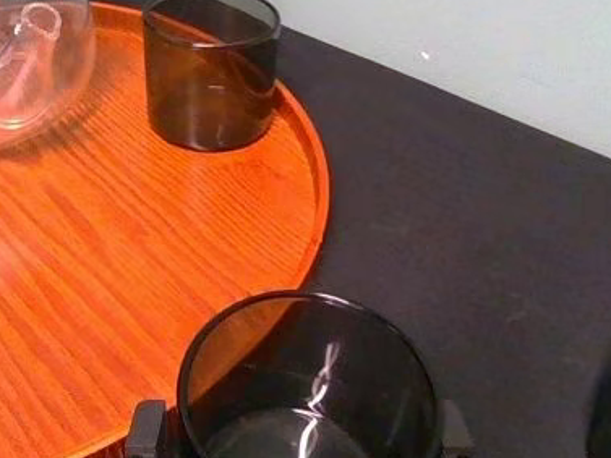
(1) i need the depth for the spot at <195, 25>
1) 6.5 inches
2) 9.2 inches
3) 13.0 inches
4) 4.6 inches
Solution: 3
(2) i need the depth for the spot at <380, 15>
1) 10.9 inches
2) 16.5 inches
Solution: 2
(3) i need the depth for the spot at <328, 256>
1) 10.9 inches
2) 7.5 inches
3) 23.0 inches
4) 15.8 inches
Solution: 1
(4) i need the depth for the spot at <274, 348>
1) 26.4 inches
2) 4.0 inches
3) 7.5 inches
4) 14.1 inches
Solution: 3
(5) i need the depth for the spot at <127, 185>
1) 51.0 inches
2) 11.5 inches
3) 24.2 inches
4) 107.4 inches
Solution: 2
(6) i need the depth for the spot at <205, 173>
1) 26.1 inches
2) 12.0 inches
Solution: 2
